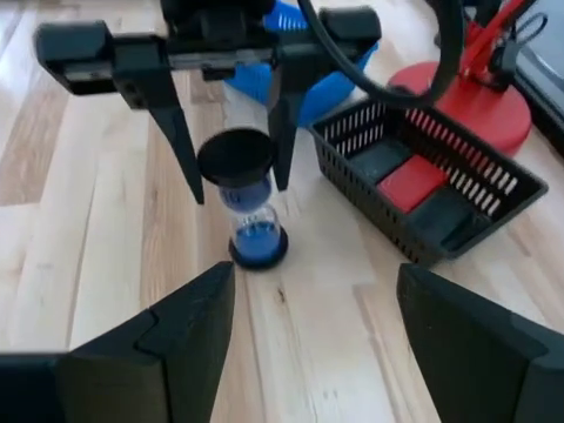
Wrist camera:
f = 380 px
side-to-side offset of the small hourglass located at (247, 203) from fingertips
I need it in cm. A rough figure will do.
3 centimetres to the left

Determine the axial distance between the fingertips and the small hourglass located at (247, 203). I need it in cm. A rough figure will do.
~12 centimetres

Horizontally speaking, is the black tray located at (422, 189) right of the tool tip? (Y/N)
Y

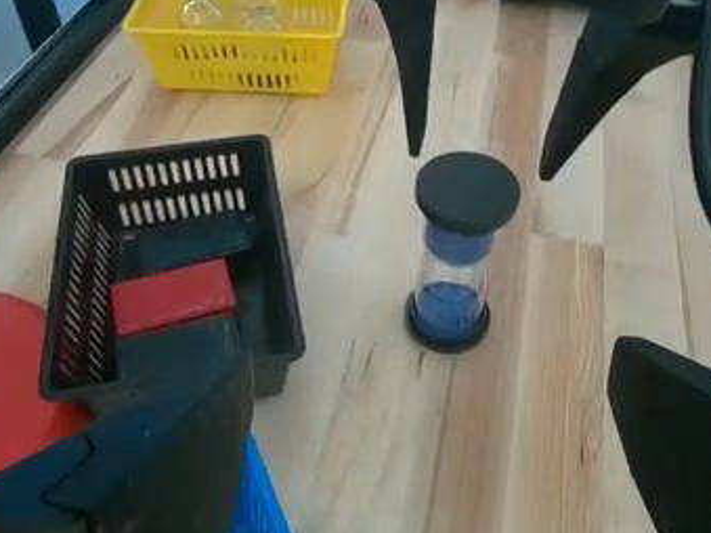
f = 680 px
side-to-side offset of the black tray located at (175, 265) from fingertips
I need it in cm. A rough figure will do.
12 centimetres to the left

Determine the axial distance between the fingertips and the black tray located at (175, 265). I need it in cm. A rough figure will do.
~26 centimetres

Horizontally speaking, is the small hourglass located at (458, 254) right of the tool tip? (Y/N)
Y

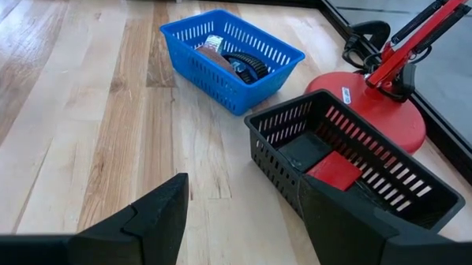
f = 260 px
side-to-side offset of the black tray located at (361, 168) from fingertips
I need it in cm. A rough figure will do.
13 centimetres to the right

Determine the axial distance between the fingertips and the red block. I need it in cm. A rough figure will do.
~13 centimetres

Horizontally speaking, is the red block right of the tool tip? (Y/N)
Y

